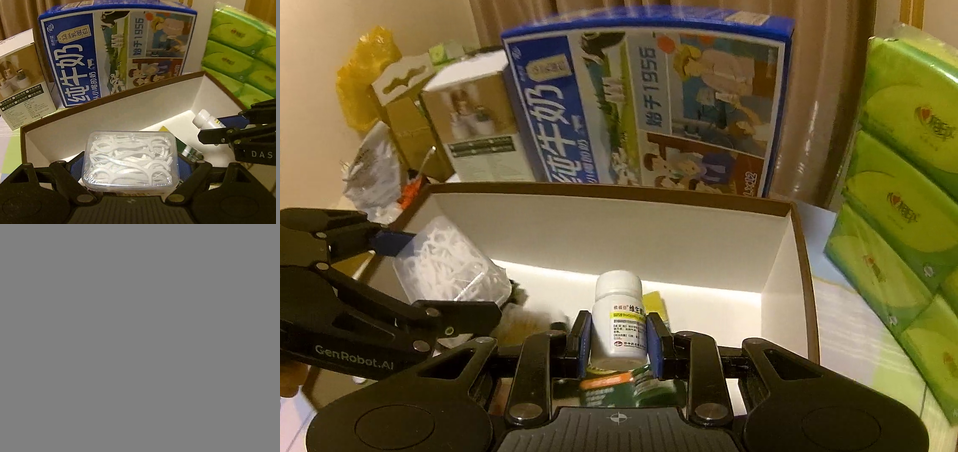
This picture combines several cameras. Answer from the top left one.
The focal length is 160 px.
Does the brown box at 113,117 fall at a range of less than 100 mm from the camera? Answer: No
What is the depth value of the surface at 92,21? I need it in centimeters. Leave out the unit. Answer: 21.3
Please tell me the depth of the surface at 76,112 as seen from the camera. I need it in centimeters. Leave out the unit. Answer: 20.1
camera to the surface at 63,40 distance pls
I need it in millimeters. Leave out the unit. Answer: 221
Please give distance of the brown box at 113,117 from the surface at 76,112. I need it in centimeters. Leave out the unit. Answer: 6.3
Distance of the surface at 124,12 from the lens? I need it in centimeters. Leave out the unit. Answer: 21.3
